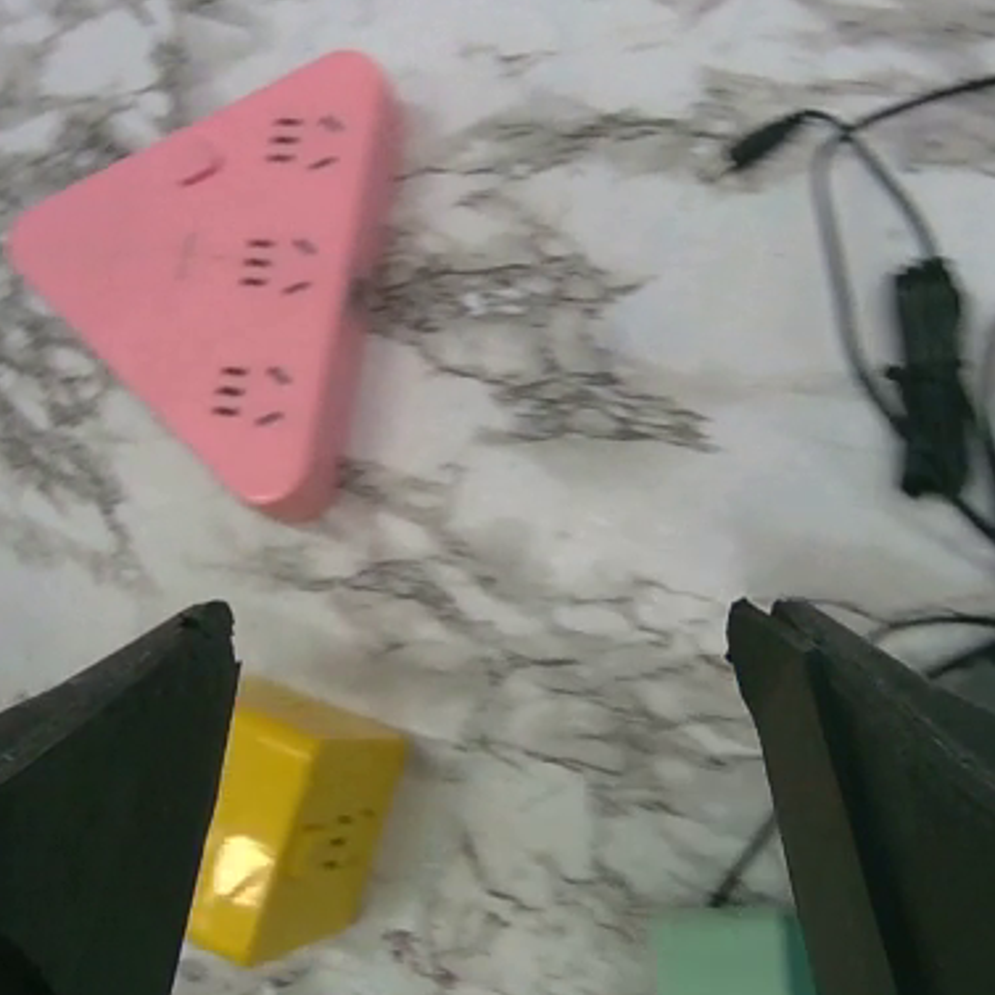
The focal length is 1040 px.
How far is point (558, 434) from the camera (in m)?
0.318
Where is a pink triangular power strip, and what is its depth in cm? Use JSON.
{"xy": [204, 262], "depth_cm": 32.4}
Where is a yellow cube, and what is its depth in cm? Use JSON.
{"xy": [310, 774], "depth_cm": 25.6}
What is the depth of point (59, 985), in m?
0.093
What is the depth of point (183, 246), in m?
0.326
